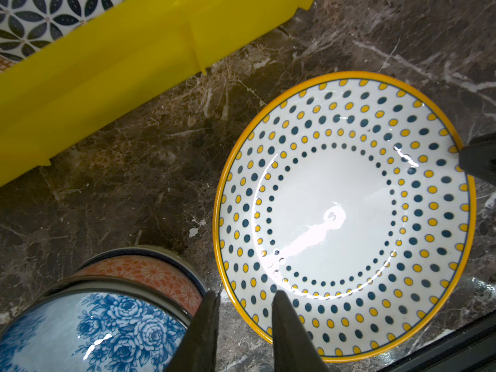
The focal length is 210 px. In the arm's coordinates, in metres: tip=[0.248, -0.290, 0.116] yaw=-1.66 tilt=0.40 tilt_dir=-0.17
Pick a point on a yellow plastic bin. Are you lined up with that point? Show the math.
Yellow plastic bin: at (22, 112)
Spot straight below the gripper: (239, 249)
Error right in the picture ≈ -0.105 m
Error up in the picture ≈ 0.084 m
Picture right, in the arm's axes = (cos(yaw), sin(yaw)) = (cos(-1.66), sin(-1.66)) = (-0.089, -0.996)
Picture up, in the arm's axes = (-sin(yaw), cos(yaw)) = (0.996, -0.089)
Move = error right * picture right + error up * picture up = -0.105 * (-0.089, -0.996) + 0.084 * (0.996, -0.089) = (0.093, 0.097) m
New position = tip + move = (0.248, -0.290) + (0.093, 0.097) = (0.341, -0.193) m
Length of the move = sqrt(0.093^2 + 0.097^2) = 0.134 m
Lined up (within 0.02 m)? 0.134 >= 0.02, so no
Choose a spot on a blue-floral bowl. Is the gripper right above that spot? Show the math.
Blue-floral bowl: at (103, 331)
Spot straight below the gripper: (239, 249)
Error right in the picture ≈ -0.103 m
Error up in the picture ≈ -0.053 m
Picture right, in the arm's axes = (cos(yaw), sin(yaw)) = (cos(-1.66), sin(-1.66)) = (-0.089, -0.996)
Picture up, in the arm's axes = (-sin(yaw), cos(yaw)) = (0.996, -0.089)
Move = error right * picture right + error up * picture up = -0.103 * (-0.089, -0.996) + (-0.053) * (0.996, -0.089) = (-0.044, 0.107) m
New position = tip + move = (0.248, -0.290) + (-0.044, 0.107) = (0.204, -0.183) m
Length of the move = sqrt((-0.044)^2 + 0.107^2) = 0.116 m
Lined up (within 0.02 m)? 0.116 >= 0.02, so no
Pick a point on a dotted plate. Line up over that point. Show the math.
Dotted plate: at (345, 211)
Spot straight below the gripper: (239, 249)
Error right in the picture ≈ 0.094 m
Error up in the picture ≈ 0.024 m
Picture right, in the arm's axes = (cos(yaw), sin(yaw)) = (cos(-1.66), sin(-1.66)) = (-0.089, -0.996)
Picture up, in the arm's axes = (-sin(yaw), cos(yaw)) = (0.996, -0.089)
Move = error right * picture right + error up * picture up = 0.094 * (-0.089, -0.996) + 0.024 * (0.996, -0.089) = (0.016, -0.096) m
New position = tip + move = (0.248, -0.290) + (0.016, -0.096) = (0.264, -0.386) m
Length of the move = sqrt(0.016^2 + (-0.096)^2) = 0.097 m
Already lined up (within 0.02 m)? 0.097 >= 0.02, so no
